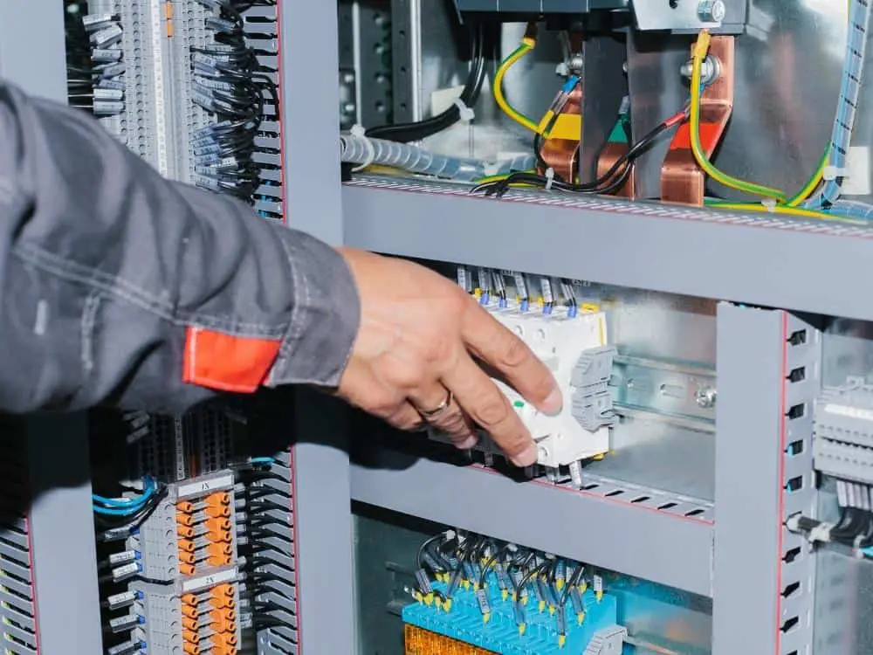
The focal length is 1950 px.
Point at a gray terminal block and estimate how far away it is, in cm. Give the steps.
Location: (594, 389)
Edge pixels: (591, 431), (596, 348)
Apparent size = √((596 - 591)² + (431 - 348)²) = 83 px
Physical size ≈ 5.5 cm
Distance from the camera = focal length · physical size / apparent size = 1950 · 5.5 / 83 = 129.2 cm
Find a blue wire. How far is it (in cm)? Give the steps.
Location: (125, 505)
Edge pixels: (94, 511), (156, 489)
Apparent size = √((156 - 94)² + (511 - 489)²) = 66 px
Physical size ≈ 4.6 cm
Distance from the camera = focal length · physical size / apparent size = 1950 · 4.6 / 66 = 135.9 cm
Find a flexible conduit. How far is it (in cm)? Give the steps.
Location: (422, 159)
Edge pixels: (340, 148), (532, 166)
Apparent size = √((532 - 340)² + (166 - 148)²) = 193 px
Physical size ≈ 14.5 cm
Distance from the camera = focal length · physical size / apparent size = 1950 · 14.5 / 193 = 146.5 cm
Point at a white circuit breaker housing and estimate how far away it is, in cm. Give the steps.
Location: (573, 380)
Edge pixels: (560, 315), (566, 464)
Apparent size = √((566 - 560)² + (464 - 315)²) = 149 px
Physical size ≈ 9.8 cm
Distance from the camera = focal length · physical size / apparent size = 1950 · 9.8 / 149 = 128.3 cm
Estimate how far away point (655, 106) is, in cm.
133.2
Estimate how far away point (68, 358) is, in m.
1.069
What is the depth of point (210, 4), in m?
1.354
